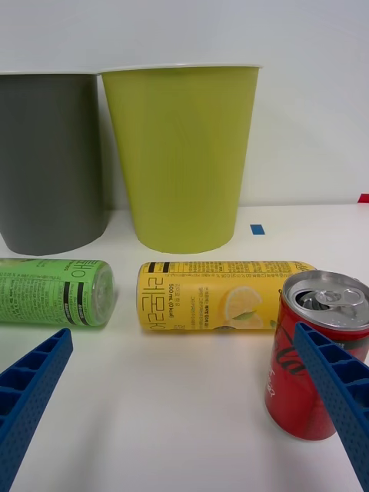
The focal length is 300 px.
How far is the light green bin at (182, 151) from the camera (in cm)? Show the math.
Physical size ≈ 22.7 cm
Edge pixels: (180, 66), (180, 252)
Size in pixels = 252 - 66 = 186 px
Depth = focal length * physical size / size in pixels = 300 * 22.7 / 186 = 36.6 cm
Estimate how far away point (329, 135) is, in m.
0.52
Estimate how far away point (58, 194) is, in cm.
39.6
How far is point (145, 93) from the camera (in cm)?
31.3
